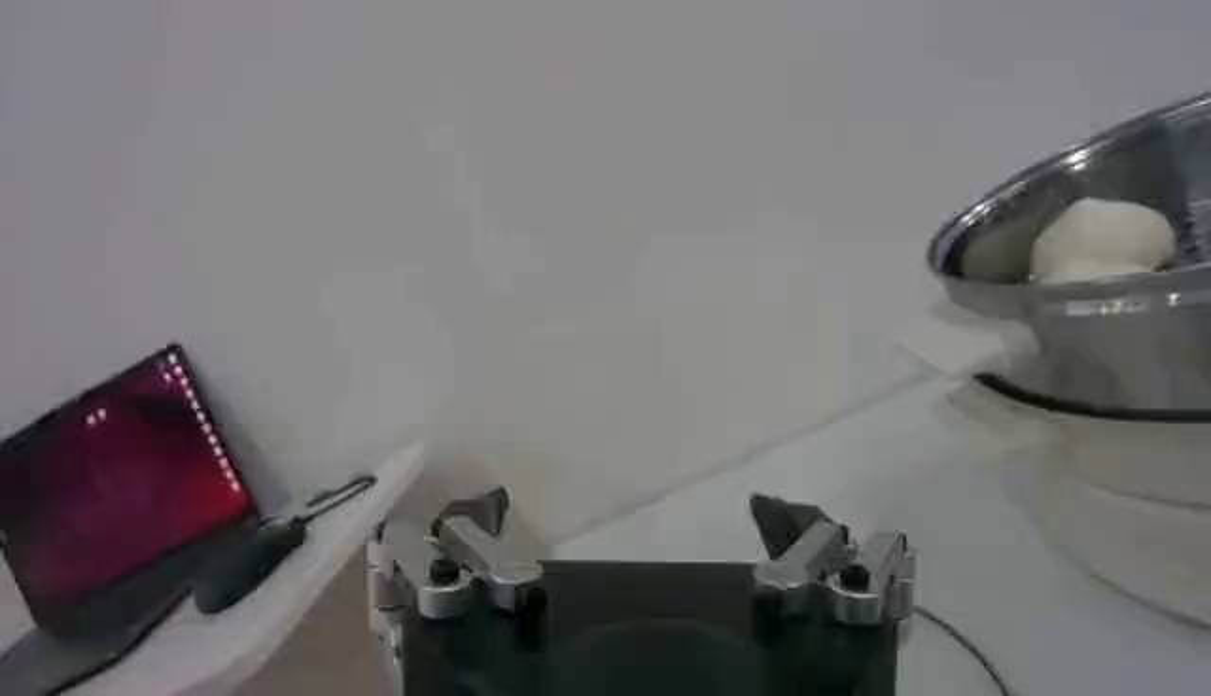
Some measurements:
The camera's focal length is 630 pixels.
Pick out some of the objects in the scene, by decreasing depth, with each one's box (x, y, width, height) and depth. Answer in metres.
laptop: [0, 344, 259, 352], 0.789 m
white round object: [1031, 199, 146, 83], 0.401 m
metal bowl: [927, 93, 284, 325], 0.273 m

